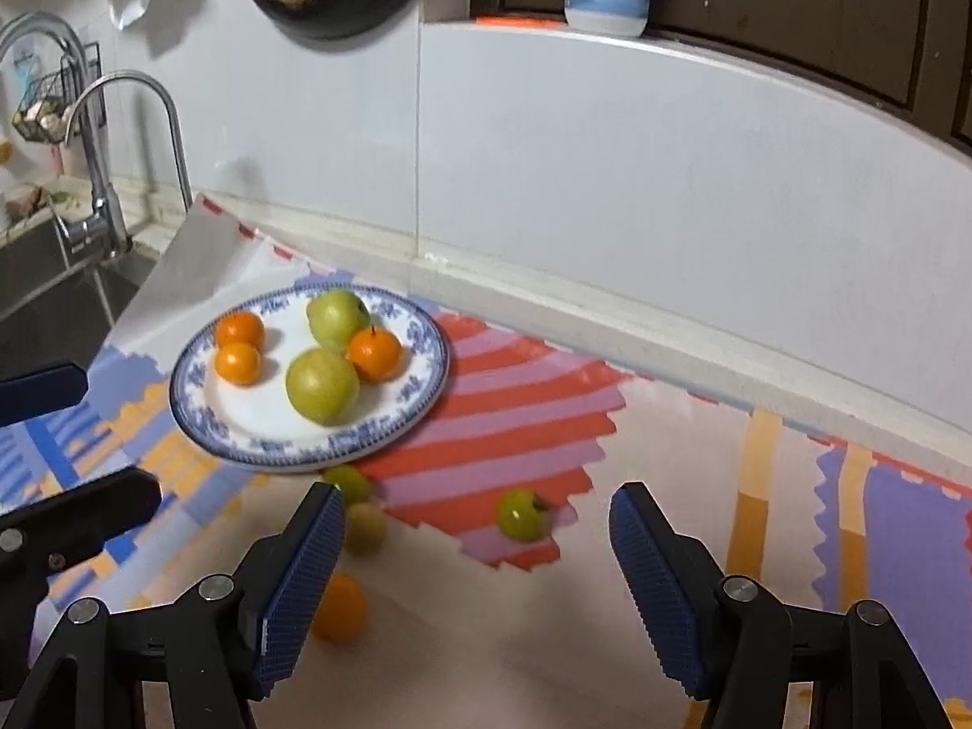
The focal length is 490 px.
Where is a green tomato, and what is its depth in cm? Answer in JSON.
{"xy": [521, 514], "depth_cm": 25.2}
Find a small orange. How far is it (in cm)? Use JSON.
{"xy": [374, 352], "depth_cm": 34.5}
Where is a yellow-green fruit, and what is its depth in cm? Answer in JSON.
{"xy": [366, 518], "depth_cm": 24.5}
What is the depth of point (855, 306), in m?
0.268
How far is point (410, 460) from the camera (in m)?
0.306
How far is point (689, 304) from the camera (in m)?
0.337
